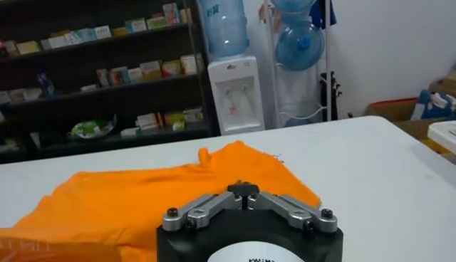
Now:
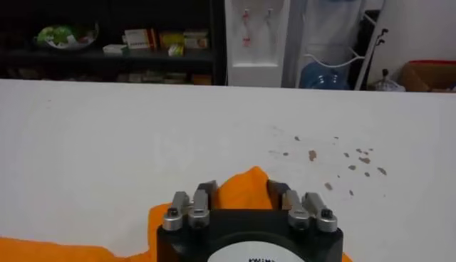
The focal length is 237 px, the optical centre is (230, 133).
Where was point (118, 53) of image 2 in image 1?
[132, 134]
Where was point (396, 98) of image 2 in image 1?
[304, 128]
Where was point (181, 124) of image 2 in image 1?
[182, 160]
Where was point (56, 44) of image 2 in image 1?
[84, 135]
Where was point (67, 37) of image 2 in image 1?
[93, 128]
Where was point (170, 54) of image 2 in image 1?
[174, 129]
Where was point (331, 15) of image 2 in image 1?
[296, 80]
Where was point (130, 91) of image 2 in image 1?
[151, 149]
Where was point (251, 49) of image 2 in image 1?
[237, 115]
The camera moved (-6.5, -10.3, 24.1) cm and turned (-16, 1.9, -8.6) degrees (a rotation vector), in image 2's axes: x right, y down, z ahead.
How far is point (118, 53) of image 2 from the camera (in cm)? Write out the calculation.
In image 1: (132, 134)
Lens distortion: small
With the camera's turn undone = (132, 134) rotated by (16, -1.9, 8.6) degrees = (124, 49)
Disparity in x = 124 - 118 = 6 px, too small to triangulate
Depth ≈ 140.2 cm
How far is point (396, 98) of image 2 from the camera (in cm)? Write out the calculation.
In image 1: (304, 128)
Lens distortion: small
With the camera's turn undone = (304, 128) rotated by (16, -1.9, 8.6) degrees = (303, 71)
Disparity in x = 303 - 396 = -93 px
Pixels from centre = 303 - 230 = 73 px
Depth = (focal length · move right - pixels from centre · move ahead) / disparity = (237 · (-6.5) - 73 · 24.1) / (-93) = (-1540.5 - 1759.3) / (-93) = -3299.8 / (-93) = 35.5 cm
